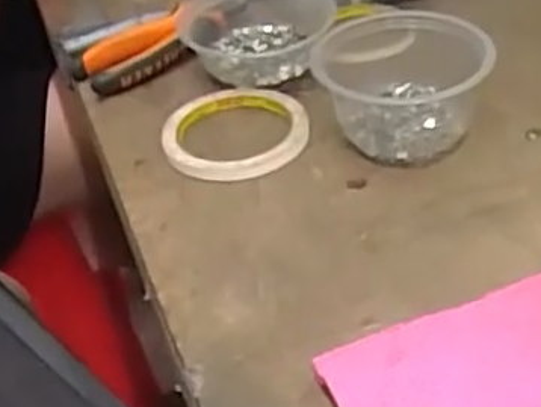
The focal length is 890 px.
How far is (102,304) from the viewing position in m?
1.277

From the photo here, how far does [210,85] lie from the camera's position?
2.193 ft

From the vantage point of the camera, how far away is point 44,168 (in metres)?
0.987

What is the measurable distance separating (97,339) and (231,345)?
2.727 feet

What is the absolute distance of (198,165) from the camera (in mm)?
582

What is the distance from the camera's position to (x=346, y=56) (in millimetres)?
651

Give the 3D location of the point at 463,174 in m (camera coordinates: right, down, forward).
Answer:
(0.122, -0.018, 0.553)

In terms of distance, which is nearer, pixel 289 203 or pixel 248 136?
pixel 289 203

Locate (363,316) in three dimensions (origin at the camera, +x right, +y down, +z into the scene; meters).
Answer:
(0.049, 0.060, 0.470)

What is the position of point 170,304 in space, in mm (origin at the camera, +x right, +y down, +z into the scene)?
(-54, 56, 503)

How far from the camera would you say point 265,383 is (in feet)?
1.461

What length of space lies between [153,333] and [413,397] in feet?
3.054

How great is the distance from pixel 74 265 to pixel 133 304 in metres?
0.142

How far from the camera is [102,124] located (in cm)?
64.1

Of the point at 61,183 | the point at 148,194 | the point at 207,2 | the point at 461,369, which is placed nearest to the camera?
the point at 461,369

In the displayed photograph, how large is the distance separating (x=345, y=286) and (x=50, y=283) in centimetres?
77.3

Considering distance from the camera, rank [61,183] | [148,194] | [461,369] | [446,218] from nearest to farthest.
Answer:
[461,369], [446,218], [148,194], [61,183]

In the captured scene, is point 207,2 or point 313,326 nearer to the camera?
point 313,326

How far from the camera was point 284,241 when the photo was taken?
0.518m

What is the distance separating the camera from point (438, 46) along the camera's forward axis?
0.603 meters

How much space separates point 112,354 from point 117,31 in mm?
673

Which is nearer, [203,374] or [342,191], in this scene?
[203,374]

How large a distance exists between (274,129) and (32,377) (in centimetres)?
38.7
